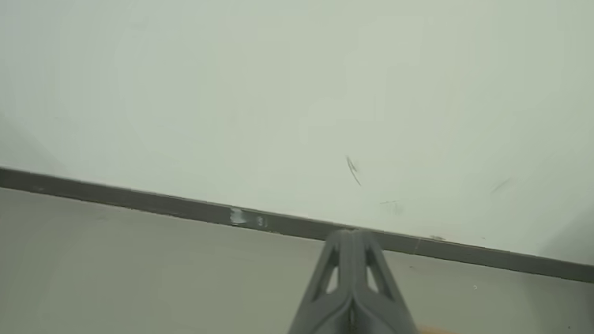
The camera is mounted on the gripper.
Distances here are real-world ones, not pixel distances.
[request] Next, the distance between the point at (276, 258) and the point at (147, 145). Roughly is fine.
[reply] 30 centimeters
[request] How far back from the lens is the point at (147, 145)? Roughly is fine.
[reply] 72 centimeters
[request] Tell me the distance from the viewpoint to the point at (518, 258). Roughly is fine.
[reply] 71 centimeters
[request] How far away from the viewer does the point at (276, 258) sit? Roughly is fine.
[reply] 72 centimeters
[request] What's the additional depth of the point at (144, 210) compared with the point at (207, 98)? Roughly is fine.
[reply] 16 centimeters
